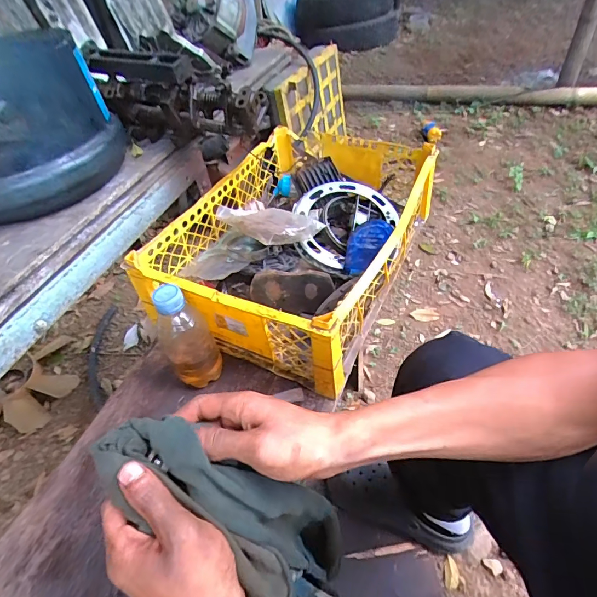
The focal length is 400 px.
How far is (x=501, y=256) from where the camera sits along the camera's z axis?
45.13 inches

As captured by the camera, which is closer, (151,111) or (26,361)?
(151,111)

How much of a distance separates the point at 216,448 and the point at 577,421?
0.281m

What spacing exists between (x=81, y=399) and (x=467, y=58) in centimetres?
172.5

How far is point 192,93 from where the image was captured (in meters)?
0.540

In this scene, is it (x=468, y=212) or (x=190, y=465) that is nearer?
(x=190, y=465)

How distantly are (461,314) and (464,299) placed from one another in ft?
0.152

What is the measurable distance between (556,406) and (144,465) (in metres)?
0.316

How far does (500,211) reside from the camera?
1251 mm

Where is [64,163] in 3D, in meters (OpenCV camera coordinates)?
(-0.277, -0.160, 0.473)

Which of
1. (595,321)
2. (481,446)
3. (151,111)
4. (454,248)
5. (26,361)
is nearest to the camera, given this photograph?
(481,446)

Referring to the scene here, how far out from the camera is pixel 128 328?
1.161m

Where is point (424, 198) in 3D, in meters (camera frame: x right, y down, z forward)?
(0.210, -0.167, 0.668)

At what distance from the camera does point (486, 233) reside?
4.006ft

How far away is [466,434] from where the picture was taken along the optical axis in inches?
12.39

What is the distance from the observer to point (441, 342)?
0.439 m

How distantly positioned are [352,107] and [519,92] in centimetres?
62.3

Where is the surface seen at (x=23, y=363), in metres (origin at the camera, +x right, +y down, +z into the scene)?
(-0.730, 0.173, 1.062)

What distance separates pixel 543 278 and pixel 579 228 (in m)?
0.198

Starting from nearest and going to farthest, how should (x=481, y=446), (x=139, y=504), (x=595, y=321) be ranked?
1. (x=139, y=504)
2. (x=481, y=446)
3. (x=595, y=321)

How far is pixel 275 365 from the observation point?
21.50 inches

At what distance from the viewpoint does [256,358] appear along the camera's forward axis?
55.7 cm

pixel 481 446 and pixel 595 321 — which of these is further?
pixel 595 321
